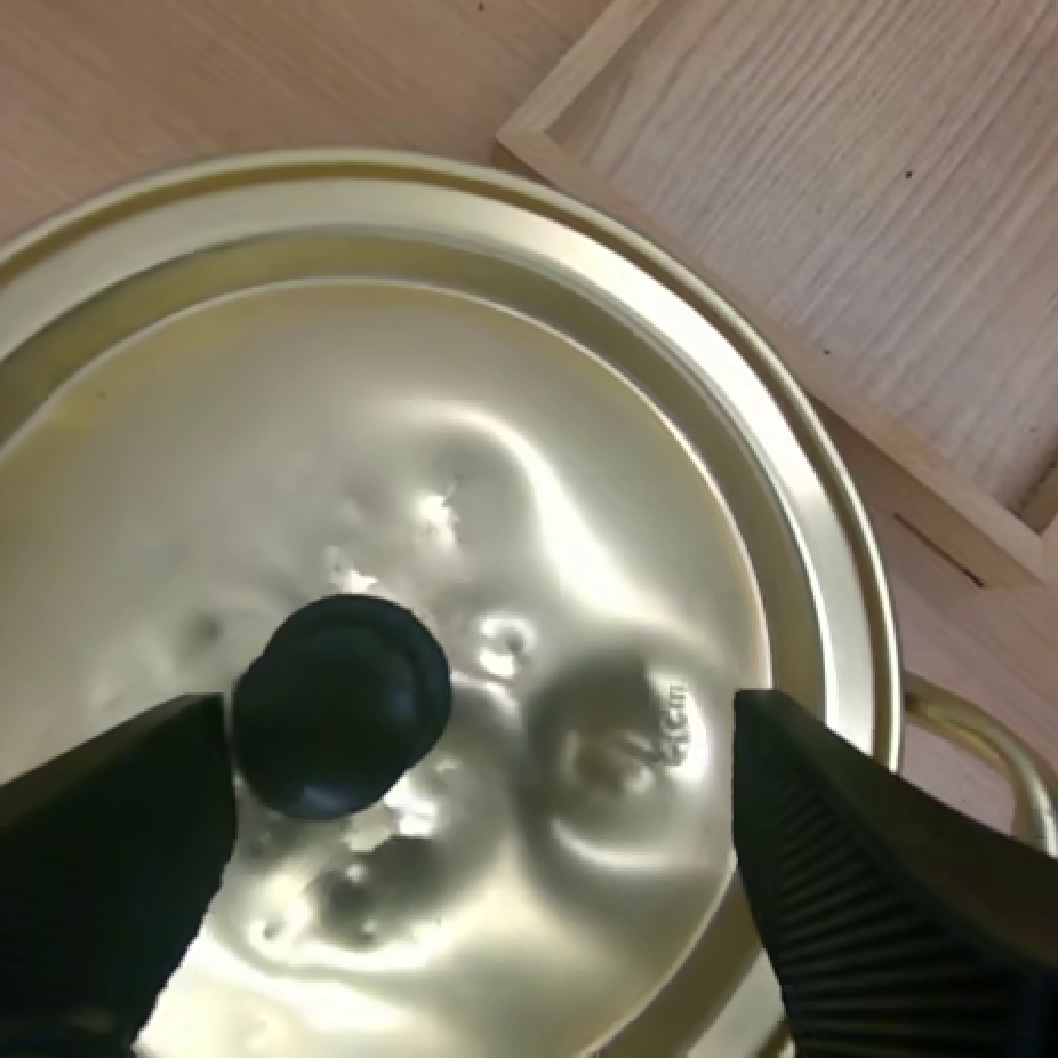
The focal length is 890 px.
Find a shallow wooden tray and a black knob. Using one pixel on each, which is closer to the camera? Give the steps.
Shallow wooden tray: pixel (988, 190), depth ≈ 22.5 cm
Black knob: pixel (343, 702), depth ≈ 10.7 cm
Comparison: 10.7 < 22.5
Closer: black knob
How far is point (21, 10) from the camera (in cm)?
20.6
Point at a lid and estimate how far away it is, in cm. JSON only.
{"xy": [257, 385], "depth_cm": 13.8}
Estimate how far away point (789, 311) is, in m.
0.215
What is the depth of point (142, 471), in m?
0.135
